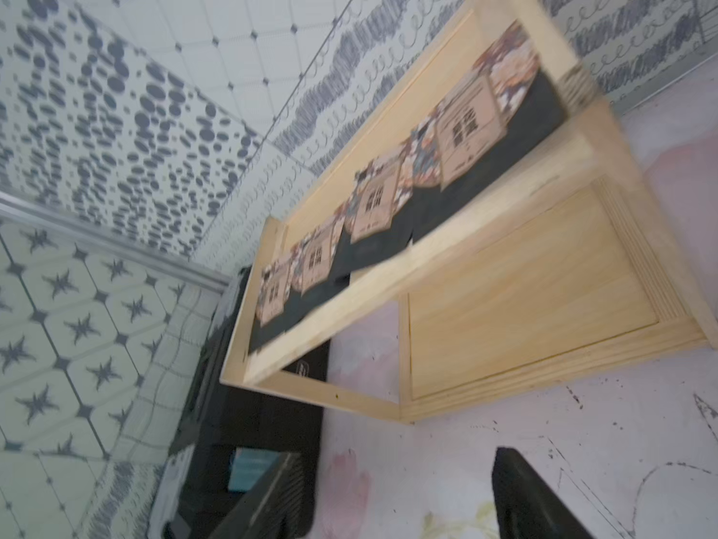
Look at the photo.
how far sideways is the label located at [470, 125] from the tool tip
(a) 3.6 centimetres left (b) 3.6 centimetres right
-> b
How far ahead along the tool axis is the label located at [470, 125] from the TCP?
(a) 11.2 centimetres (b) 7.3 centimetres (c) 17.3 centimetres (d) 4.7 centimetres
-> a
